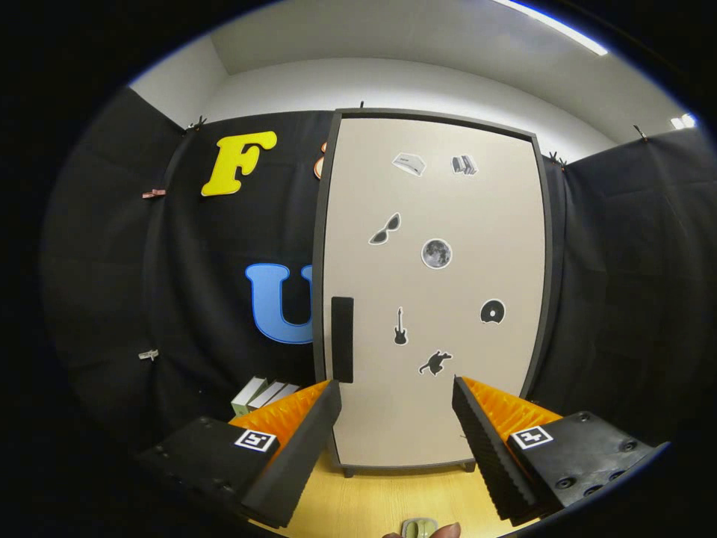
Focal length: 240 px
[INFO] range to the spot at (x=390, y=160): 0.354 m
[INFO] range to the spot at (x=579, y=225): 0.856 m
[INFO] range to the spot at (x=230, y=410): 0.767 m
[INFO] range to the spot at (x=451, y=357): 0.345 m
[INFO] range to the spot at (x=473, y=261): 0.342 m
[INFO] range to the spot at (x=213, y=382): 0.764 m
